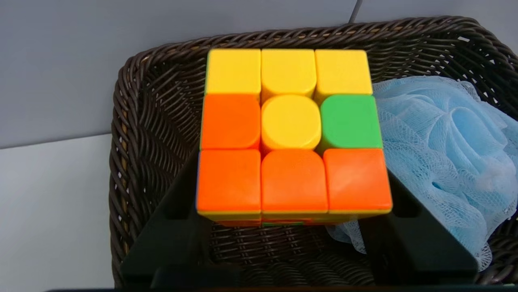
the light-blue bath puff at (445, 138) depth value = 14.7 cm
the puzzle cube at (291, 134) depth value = 8.3 cm
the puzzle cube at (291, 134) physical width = 1.9 cm
